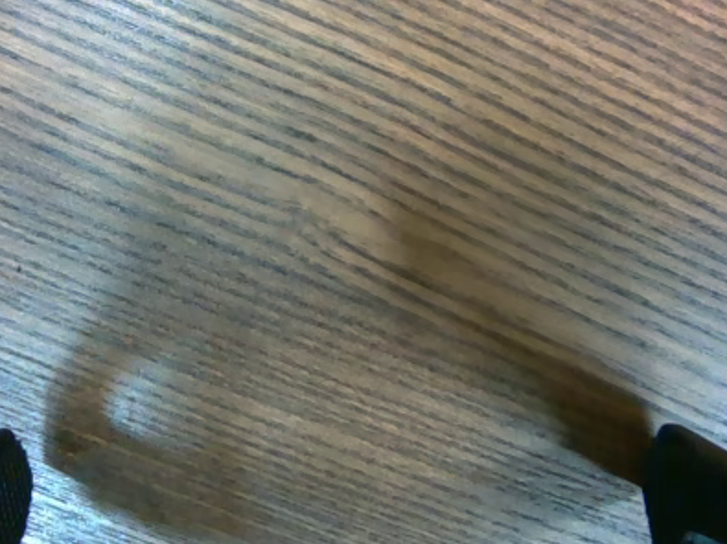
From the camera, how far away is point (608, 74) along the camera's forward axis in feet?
0.30

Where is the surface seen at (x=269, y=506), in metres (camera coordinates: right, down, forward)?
(-0.017, 0.041, 0.106)

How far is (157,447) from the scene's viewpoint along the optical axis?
0.10 meters

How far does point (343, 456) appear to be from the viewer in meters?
0.10

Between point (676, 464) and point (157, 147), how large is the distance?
0.302ft

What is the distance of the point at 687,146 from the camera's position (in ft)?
0.31

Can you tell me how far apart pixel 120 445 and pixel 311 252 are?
49 millimetres

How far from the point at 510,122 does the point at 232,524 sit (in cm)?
8.4

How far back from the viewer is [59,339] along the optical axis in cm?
10.1

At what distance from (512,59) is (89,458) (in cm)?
9.9

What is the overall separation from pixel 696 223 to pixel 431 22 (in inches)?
2.07

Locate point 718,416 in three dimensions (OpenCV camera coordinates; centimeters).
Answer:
(5.9, 2.4, 10.1)

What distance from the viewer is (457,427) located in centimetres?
10.3

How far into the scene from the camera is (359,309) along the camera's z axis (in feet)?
0.33

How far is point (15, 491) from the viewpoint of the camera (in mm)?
89

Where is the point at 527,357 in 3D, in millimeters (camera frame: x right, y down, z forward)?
(27, 14, 100)

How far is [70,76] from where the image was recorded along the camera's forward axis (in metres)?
0.09
